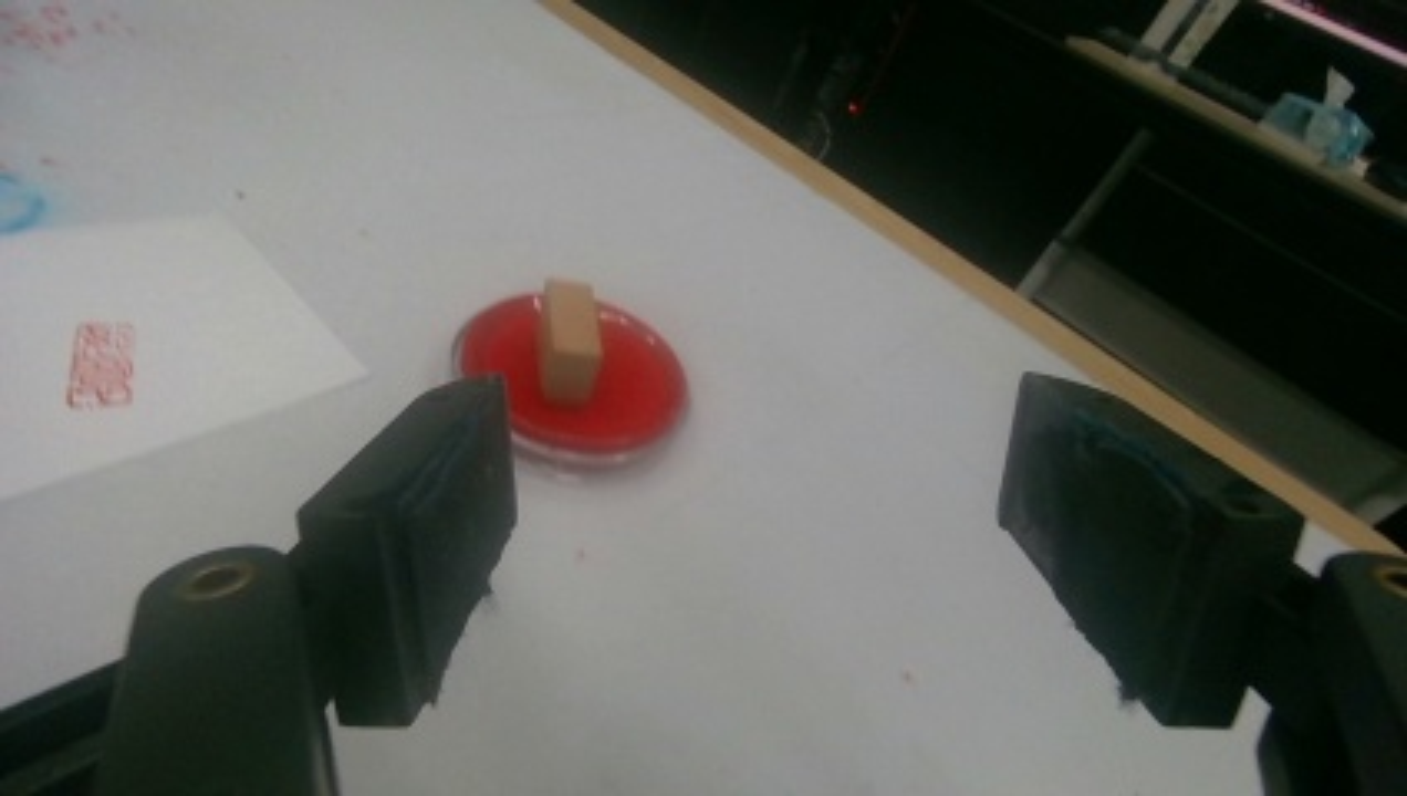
upright wooden stamp position in the image:
(569, 343)
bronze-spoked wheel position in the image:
not in view
